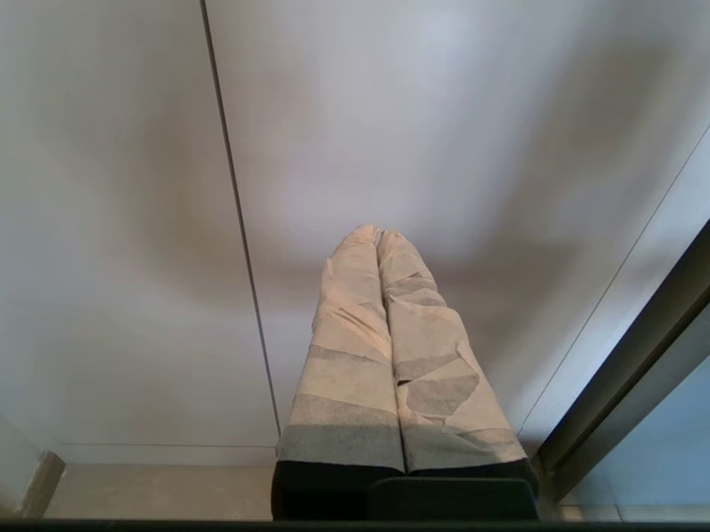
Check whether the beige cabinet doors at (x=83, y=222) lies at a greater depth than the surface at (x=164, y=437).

nope

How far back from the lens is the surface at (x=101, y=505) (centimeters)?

101.0 centimeters

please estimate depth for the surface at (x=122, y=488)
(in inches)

40.5 inches

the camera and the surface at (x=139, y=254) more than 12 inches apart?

yep

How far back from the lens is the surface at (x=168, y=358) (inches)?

28.6 inches

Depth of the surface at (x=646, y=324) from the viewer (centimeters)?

71.6 centimeters

